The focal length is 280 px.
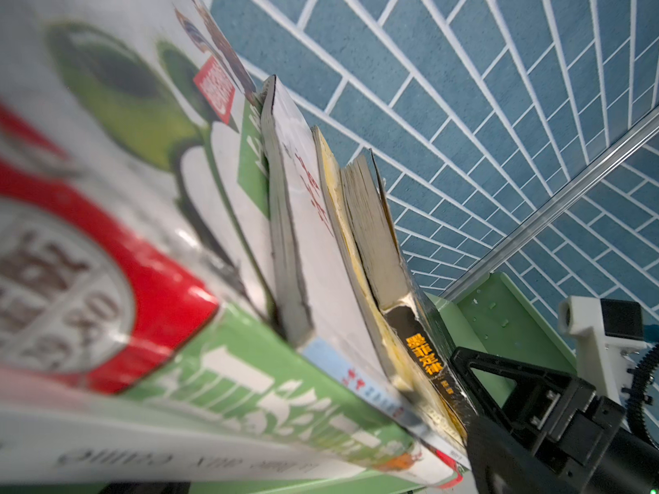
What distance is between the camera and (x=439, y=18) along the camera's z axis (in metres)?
0.28

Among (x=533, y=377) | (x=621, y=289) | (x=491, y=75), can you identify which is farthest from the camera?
(x=621, y=289)

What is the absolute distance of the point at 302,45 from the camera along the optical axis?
252 millimetres

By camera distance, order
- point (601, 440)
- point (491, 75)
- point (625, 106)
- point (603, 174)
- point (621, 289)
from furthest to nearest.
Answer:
point (603, 174) > point (621, 289) > point (625, 106) > point (491, 75) > point (601, 440)

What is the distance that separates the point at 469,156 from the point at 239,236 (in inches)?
18.36

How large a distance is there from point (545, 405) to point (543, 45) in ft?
1.28

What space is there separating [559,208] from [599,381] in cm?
63.8

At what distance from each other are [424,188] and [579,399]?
33.9 centimetres

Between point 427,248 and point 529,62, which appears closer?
point 529,62

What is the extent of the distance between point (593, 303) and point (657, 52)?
50.8 centimetres

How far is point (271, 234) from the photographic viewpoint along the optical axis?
7.3 centimetres

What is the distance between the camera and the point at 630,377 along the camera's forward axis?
0.608 feet

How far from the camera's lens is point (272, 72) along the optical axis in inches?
10.08

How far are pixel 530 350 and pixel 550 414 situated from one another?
0.24m

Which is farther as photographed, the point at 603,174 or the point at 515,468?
the point at 603,174

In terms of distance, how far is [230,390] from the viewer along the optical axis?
5.3 centimetres

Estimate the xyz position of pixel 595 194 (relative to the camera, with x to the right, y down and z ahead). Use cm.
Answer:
(60.8, -11.1, 63.7)

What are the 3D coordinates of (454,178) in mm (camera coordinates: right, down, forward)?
(207, -103, 465)

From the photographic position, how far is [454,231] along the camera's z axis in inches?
23.41

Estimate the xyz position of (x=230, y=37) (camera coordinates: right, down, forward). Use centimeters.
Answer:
(-7.8, -15.2, 22.9)

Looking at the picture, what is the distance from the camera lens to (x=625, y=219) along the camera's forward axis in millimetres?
592

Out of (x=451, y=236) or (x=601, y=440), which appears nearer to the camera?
(x=601, y=440)

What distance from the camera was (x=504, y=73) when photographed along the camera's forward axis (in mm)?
357
